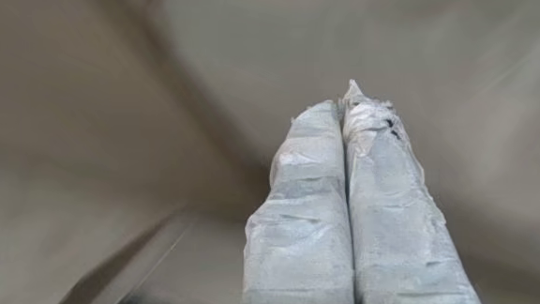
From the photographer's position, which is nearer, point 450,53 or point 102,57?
point 450,53

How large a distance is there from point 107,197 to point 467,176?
29.94 inches

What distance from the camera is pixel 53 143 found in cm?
93.0

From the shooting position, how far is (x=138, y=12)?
1.662 feet

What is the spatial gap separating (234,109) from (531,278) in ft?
1.42

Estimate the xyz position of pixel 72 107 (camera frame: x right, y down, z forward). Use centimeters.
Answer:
(-23.0, -5.2, 71.9)

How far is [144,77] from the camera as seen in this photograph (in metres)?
0.55

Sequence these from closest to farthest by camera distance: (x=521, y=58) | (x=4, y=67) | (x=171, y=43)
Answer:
1. (x=521, y=58)
2. (x=171, y=43)
3. (x=4, y=67)

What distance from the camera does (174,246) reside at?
64.6 centimetres

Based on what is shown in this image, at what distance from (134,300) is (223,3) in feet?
1.10

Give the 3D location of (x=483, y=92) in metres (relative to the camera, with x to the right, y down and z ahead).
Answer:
(0.137, -0.038, 0.381)

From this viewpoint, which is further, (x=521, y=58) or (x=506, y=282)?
(x=506, y=282)

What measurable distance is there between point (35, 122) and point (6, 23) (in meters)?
0.31

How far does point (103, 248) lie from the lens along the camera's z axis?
3.335ft

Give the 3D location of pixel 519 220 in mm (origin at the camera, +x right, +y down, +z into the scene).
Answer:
(190, 52, 452)

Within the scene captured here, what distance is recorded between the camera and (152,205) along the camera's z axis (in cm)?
101.9

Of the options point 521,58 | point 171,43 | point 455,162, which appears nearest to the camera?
point 521,58

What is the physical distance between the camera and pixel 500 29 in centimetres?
35.6

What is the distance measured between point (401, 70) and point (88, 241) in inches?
30.49

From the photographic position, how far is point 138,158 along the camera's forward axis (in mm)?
812

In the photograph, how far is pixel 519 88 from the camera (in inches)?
14.40

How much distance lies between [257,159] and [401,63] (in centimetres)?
28.4
